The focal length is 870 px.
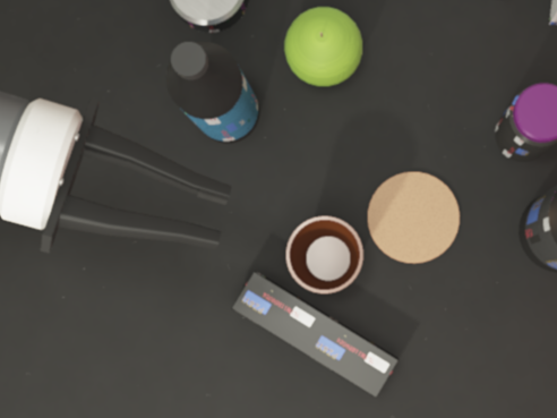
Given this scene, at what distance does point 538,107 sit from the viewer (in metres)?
0.807

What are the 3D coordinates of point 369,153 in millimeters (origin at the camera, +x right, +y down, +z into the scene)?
(99, -60, 942)

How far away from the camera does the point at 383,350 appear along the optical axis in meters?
0.885

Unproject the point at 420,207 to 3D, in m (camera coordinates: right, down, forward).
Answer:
(0.153, -0.001, 0.926)

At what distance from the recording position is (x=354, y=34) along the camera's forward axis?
35.24 inches

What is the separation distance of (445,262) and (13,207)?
51.6cm

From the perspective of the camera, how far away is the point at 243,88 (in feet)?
2.753

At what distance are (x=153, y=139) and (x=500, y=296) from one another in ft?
1.359

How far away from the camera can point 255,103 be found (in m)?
0.920

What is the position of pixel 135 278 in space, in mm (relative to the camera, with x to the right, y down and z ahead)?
(-155, 75, 954)

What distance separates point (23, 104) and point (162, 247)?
424 millimetres

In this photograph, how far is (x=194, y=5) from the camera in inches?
37.11

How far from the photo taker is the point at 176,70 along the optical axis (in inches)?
29.56

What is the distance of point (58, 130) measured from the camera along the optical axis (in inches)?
21.01

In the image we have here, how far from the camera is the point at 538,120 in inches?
31.74
